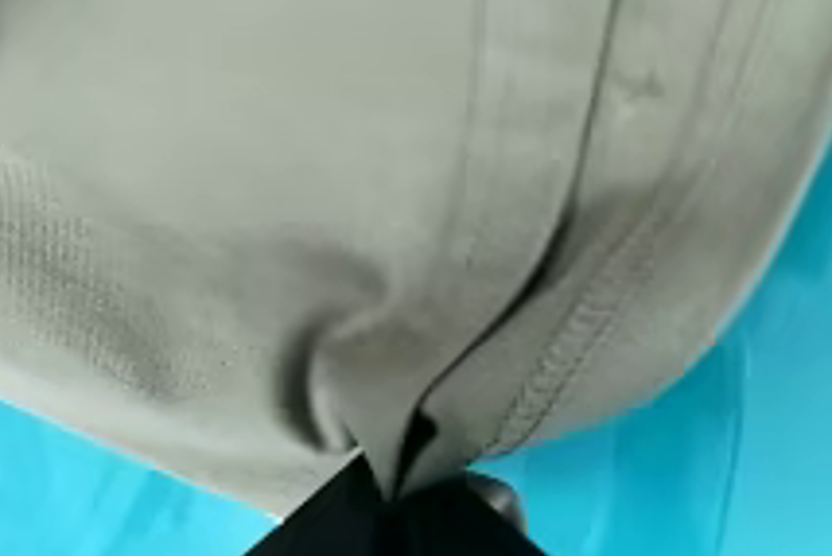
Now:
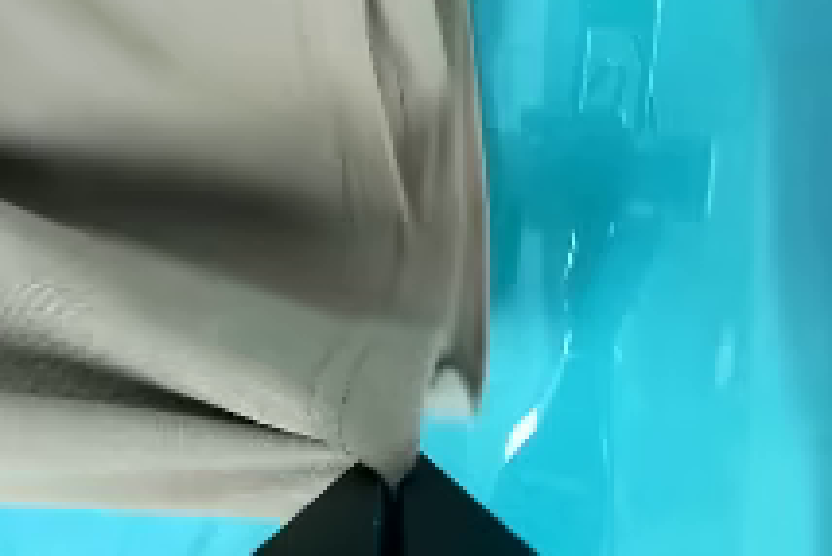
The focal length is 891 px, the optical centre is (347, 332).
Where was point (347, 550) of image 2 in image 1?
on the gripper
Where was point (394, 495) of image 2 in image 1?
on the gripper
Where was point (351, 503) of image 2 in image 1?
on the gripper
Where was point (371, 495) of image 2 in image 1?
on the gripper
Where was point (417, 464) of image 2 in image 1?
on the gripper
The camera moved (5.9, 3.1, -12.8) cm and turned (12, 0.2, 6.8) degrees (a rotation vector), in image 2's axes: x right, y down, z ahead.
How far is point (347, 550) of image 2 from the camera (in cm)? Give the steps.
In image 1: it moves with the camera, so can't triangulate
Depth ≈ 12.2 cm
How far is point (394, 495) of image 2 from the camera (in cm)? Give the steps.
In image 1: it moves with the camera, so can't triangulate
Depth ≈ 14.7 cm
